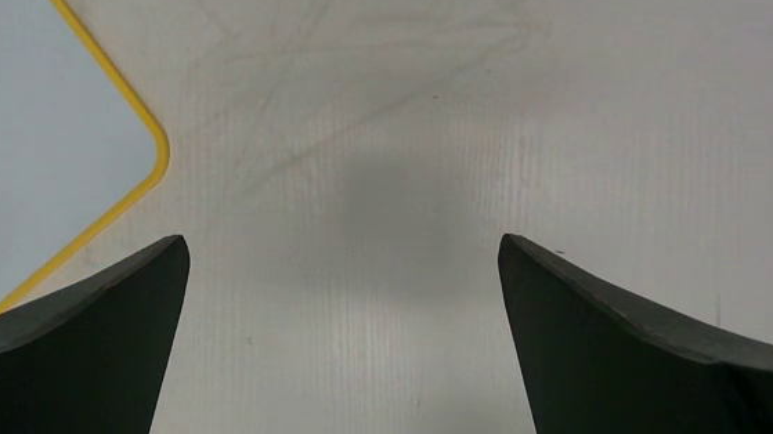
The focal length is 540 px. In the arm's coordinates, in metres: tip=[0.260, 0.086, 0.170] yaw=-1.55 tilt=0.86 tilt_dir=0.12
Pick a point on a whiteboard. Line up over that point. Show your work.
Whiteboard: pixel (22, 141)
Spot straight below the gripper: (378, 208)
Offset right in the picture ≈ -0.218 m
Offset up in the picture ≈ 0.042 m
Picture right, in the arm's axes = (cos(yaw), sin(yaw)) = (cos(-1.55), sin(-1.55)) = (0.021, -1.000)
Picture up, in the arm's axes = (-sin(yaw), cos(yaw)) = (1.000, 0.021)
Move = offset right × picture right + offset up × picture up = -0.218 × (0.021, -1.000) + 0.042 × (1.000, 0.021) = (0.037, 0.219) m
Target = tip + move = (0.260, 0.086) + (0.037, 0.219) = (0.297, 0.305) m
Distance to move = √(0.037² + 0.219²) = 0.222 m
Lined up to begin with (within 0.02 m)? 0.222 ≥ 0.02, so no
